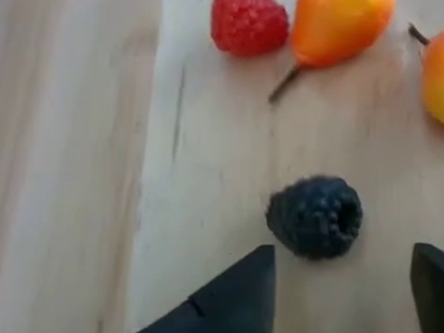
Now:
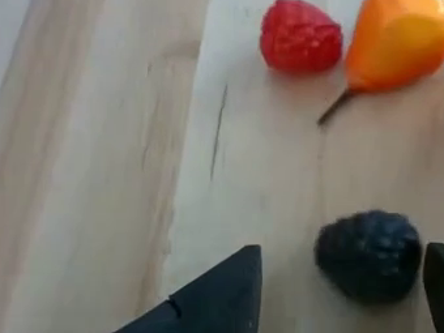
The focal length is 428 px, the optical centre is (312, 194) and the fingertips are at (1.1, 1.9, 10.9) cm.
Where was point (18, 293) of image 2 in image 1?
[1, 287]
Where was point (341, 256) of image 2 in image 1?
[286, 218]
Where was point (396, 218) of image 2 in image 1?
[334, 181]
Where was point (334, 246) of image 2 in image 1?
[280, 210]
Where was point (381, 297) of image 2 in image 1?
[326, 252]
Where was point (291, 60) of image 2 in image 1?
[240, 43]
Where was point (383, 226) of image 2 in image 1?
[320, 188]
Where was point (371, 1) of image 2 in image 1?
out of view
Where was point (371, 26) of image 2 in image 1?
[309, 6]
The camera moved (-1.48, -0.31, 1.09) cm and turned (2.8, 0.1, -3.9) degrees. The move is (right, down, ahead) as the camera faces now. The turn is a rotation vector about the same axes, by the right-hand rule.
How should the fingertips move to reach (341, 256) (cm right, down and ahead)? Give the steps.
Match in image 1: (286, 218)
Lens distortion: small
With the camera's turn undone = (286, 218) rotated by (-2.8, -0.1, 3.9) degrees = (283, 237)
Shift in x = 283 - 341 = -58 px
Pixels from centre = 283 - 312 = -29 px
Depth = (focal length · move right - pixels from centre · move ahead) / shift = (428 · (-1.48) - (-29) · 1.09) / (-58) = (-633.44 - (-31.61)) / (-58) = -601.83 / (-58) = 10.4 cm
Right of the camera = (x - centre x) · depth / focal length = (341 - 312) · 10.4 / 428 = 0.7 cm
Down from the camera = (y - centre y) · depth / focal length = (256 - 194) · 10.4 / 428 = 1.5 cm
From the fingertips = (right, down, depth) - fingertips = (0.7, 1.5, 10.4) - (1.1, 1.9, 10.9) = (-0.4, -0.4, -0.5) cm
Between the fingers? yes
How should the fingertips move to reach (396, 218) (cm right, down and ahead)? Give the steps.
Match in image 1: (334, 181)
Lens distortion: small
With the camera's turn undone = (334, 181) rotated by (-2.8, -0.1, 3.9) degrees = (333, 203)
Shift in x = 333 - 396 = -63 px
Pixels from centre = 333 - 312 = 21 px
Depth = (focal length · move right - pixels from centre · move ahead) / shift = (428 · (-1.48) - 21 · 1.09) / (-63) = (-633.44 - 22.89) / (-63) = -656.33 / (-63) = 10.4 cm
Right of the camera = (x - centre x) · depth / focal length = (396 - 312) · 10.4 / 428 = 2.0 cm
Down from the camera = (y - centre y) · depth / focal length = (218 - 194) · 10.4 / 428 = 0.6 cm
From the fingertips = (right, down, depth) - fingertips = (2.0, 0.6, 10.4) - (1.1, 1.9, 10.9) = (0.9, -1.3, -0.5) cm
Between the fingers? maybe
